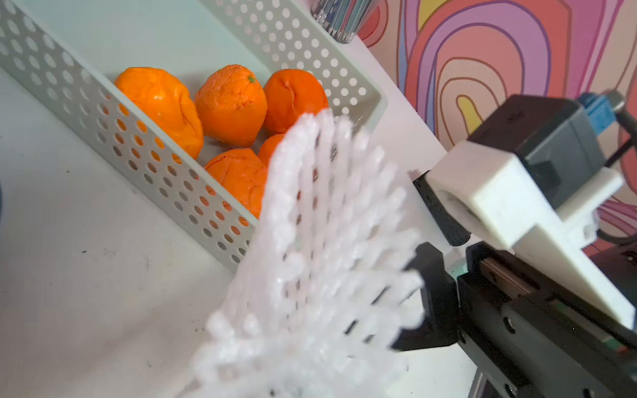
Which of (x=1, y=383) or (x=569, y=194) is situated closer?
(x=569, y=194)

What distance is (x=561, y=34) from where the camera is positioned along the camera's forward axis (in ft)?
1.72

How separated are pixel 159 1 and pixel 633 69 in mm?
605

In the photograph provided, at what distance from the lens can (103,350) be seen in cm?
20.2

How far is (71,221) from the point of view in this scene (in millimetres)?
225

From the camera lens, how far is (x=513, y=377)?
0.606 feet

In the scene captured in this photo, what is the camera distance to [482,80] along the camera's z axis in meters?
0.60

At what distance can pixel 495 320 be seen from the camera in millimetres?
192

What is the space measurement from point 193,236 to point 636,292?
0.873 ft

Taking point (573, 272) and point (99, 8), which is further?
point (99, 8)

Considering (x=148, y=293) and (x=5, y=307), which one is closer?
(x=5, y=307)

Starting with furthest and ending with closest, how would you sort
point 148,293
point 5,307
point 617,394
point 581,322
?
1. point 148,293
2. point 5,307
3. point 581,322
4. point 617,394

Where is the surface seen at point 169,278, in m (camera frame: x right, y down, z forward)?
(-0.113, 0.057, 0.247)

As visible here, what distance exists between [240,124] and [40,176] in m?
0.15

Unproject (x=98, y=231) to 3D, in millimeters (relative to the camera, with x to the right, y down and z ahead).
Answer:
(-160, 22, 233)

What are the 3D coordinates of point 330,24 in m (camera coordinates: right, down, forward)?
(0.016, -0.257, 0.558)

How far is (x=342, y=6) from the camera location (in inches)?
21.22

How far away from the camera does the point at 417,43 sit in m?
0.63

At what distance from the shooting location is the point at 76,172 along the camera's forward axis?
0.792 feet

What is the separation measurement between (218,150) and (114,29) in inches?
5.90

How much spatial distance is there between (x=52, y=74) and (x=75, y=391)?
0.19 meters

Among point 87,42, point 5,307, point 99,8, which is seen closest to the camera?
point 5,307

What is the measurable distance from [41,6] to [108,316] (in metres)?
0.26
